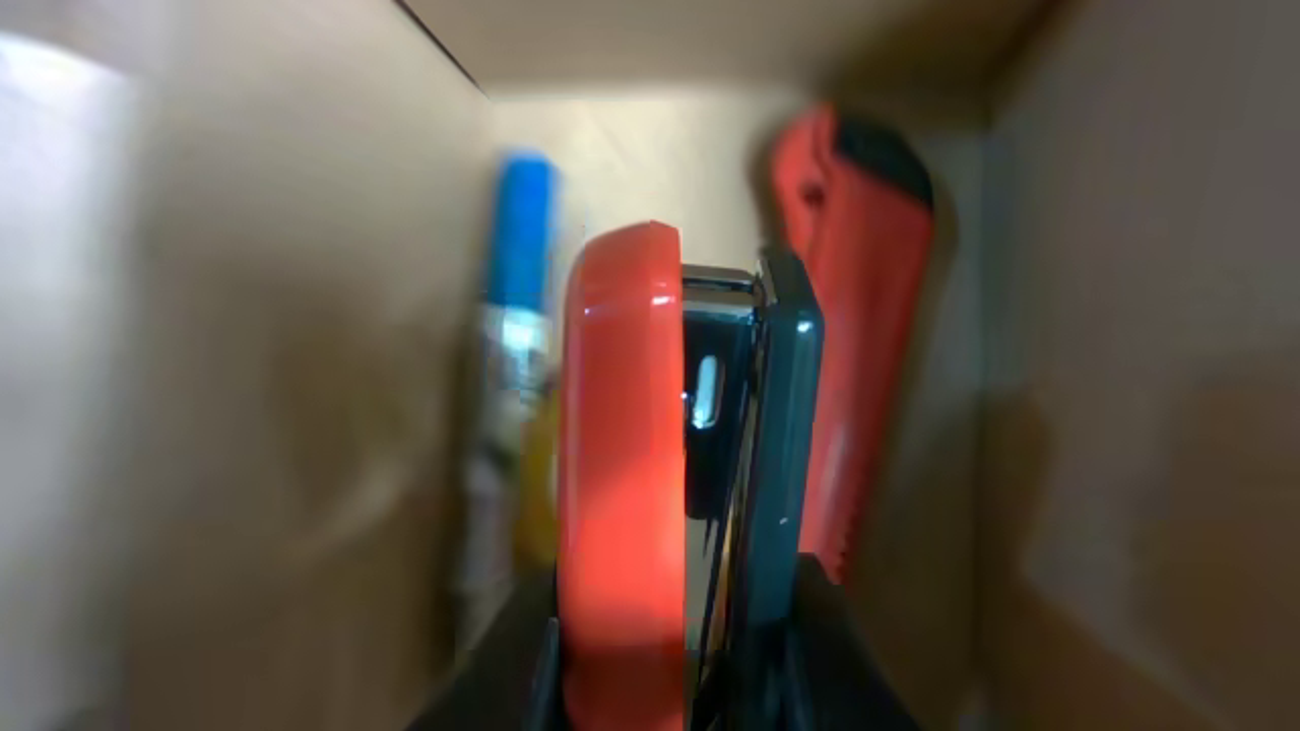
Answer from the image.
What's the blue cap's width?
Looks like 1.4 centimeters.
